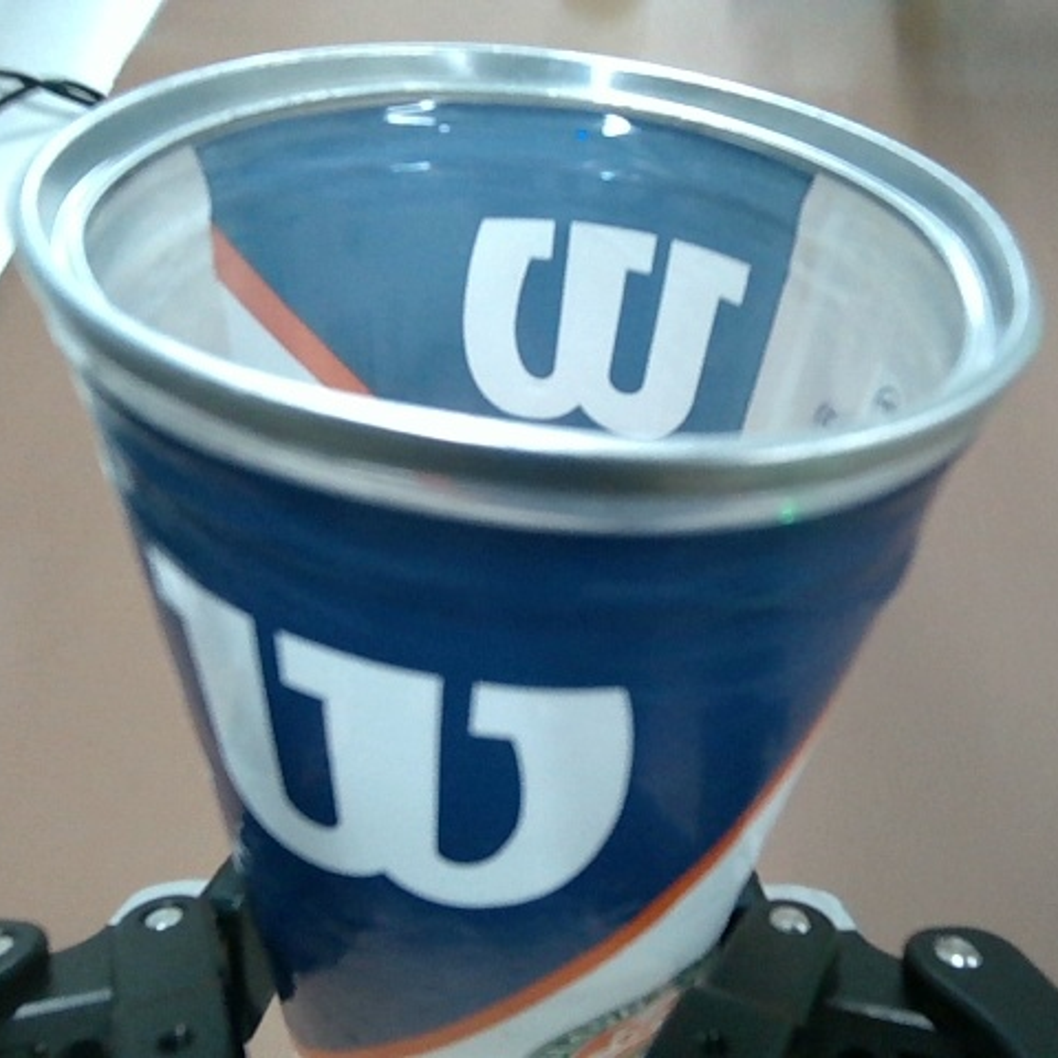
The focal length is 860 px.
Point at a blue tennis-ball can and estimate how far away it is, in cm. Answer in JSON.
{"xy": [536, 391], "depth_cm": 16.2}
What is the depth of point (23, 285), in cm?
48.0
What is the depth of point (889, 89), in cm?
51.2
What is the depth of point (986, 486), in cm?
37.8
